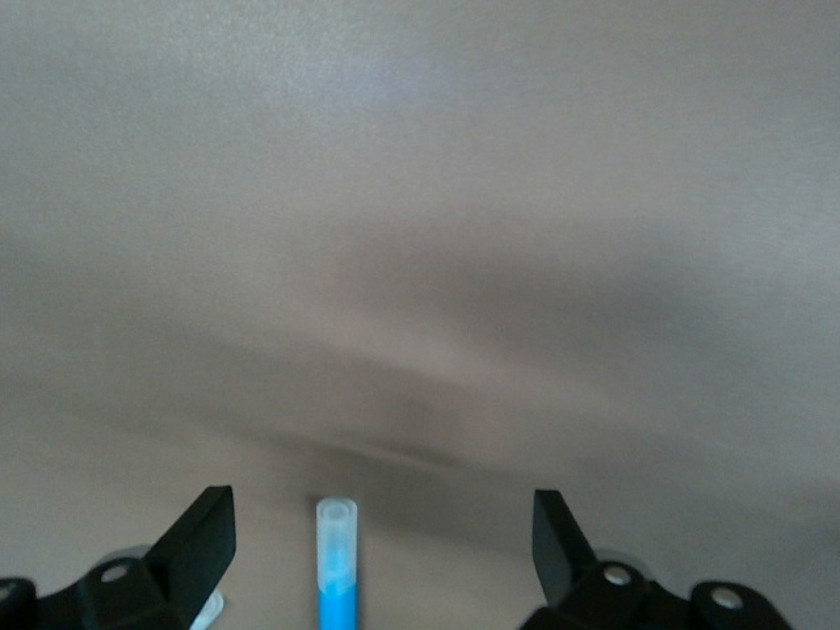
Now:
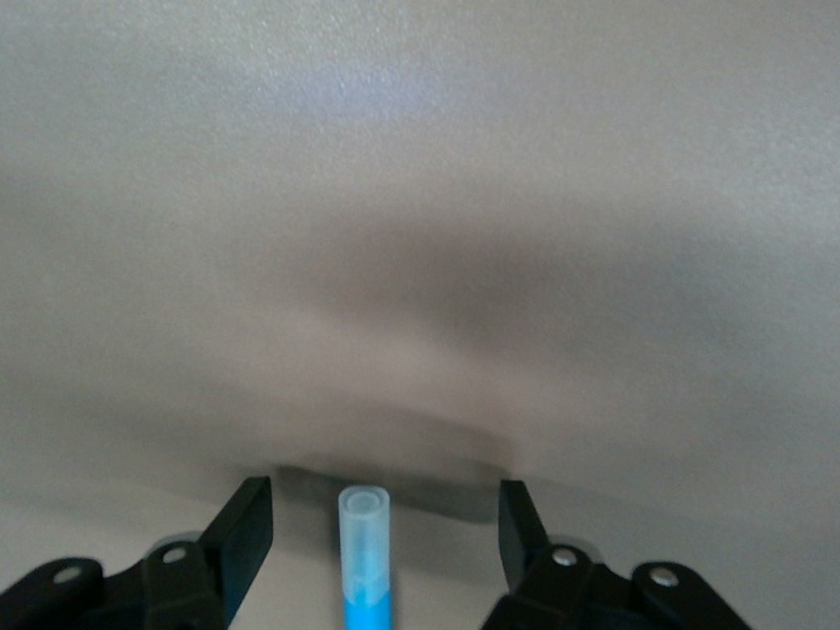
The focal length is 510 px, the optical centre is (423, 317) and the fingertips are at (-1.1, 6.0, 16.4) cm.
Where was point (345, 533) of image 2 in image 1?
[321, 535]
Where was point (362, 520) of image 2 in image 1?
[334, 526]
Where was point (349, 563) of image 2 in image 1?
[323, 559]
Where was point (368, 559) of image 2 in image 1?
[338, 557]
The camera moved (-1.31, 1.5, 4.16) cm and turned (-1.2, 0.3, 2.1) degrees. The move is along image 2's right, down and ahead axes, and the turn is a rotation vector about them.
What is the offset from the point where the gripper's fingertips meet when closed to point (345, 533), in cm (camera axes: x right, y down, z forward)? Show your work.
In image 1: (321, 535)
Lens distortion: small
With the camera's turn undone = (321, 535) rotated by (1.2, -0.3, -2.1) degrees = (327, 526)
Shift in x = 327 − 345 = -18 px
Pixels from centre = 327 − 423 = -96 px
Depth = (focal length × move right − pixels from centre × move ahead) / shift = (510 × (-1.31) − (-96) × 4.16) / (-18) = (-668.1 − (-399.36)) / (-18) = -268.74 / (-18) = 14.9 cm
Right of the camera = (x − centre x) × depth / focal length = (345 − 423) × 14.9 / 510 = -2.3 cm
Down from the camera = (y − centre y) × depth / focal length = (533 − 317) × 14.9 / 510 = 6.3 cm
Offset = (right, down, depth) − fingertips = (-2.3, 6.3, 14.9) − (-1.1, 6.0, 16.4) = (-1.2, 0.3, -1.5) cm
Is that point where the fingertips would close? yes
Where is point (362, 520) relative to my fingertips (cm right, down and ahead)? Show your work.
In image 1: (334, 526)
Lens distortion: small
With the camera's turn undone = (334, 526) rotated by (1.2, -0.3, -2.1) degrees = (339, 517)
Shift in x = 339 − 362 = -23 px
Pixels from centre = 339 − 423 = -84 px
Depth = (focal length × move right − pixels from centre × move ahead) / shift = (510 × (-1.31) − (-84) × 4.16) / (-23) = (-668.1 − (-349.44)) / (-23) = -318.66 / (-23) = 13.9 cm
Right of the camera = (x − centre x) × depth / focal length = (362 − 423) × 13.9 / 510 = -1.7 cm
Down from the camera = (y − centre y) × depth / focal length = (520 − 317) × 13.9 / 510 = 5.5 cm
Offset = (right, down, depth) − fingertips = (-1.7, 5.5, 13.9) − (-1.1, 6.0, 16.4) = (-0.6, -0.5, -2.5) cm
Is that point where the fingertips would close? yes
